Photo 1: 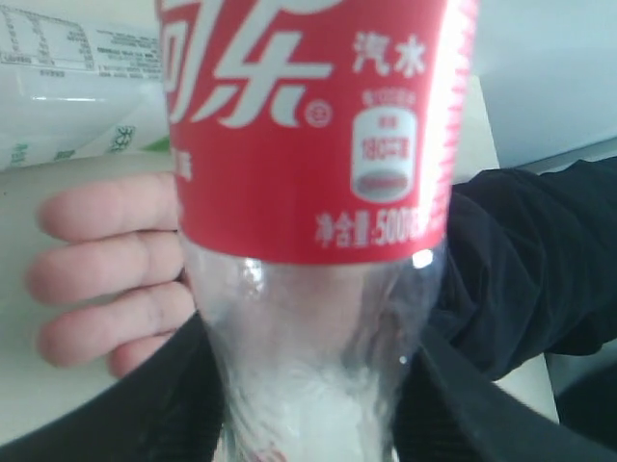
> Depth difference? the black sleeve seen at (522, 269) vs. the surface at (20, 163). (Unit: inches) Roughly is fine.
6 inches.
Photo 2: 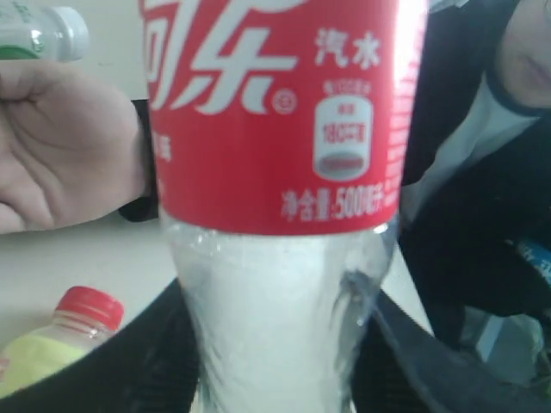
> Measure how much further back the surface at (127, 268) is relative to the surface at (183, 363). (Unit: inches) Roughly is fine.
10 inches.
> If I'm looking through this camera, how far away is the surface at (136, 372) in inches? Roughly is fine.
3 inches.
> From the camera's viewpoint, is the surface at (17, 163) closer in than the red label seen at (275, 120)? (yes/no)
No.
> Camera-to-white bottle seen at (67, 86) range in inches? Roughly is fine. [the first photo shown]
6 inches.
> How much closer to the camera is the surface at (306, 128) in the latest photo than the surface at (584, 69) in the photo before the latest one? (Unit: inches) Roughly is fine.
22 inches.
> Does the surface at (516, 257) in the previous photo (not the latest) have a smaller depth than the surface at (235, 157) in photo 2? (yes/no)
No.
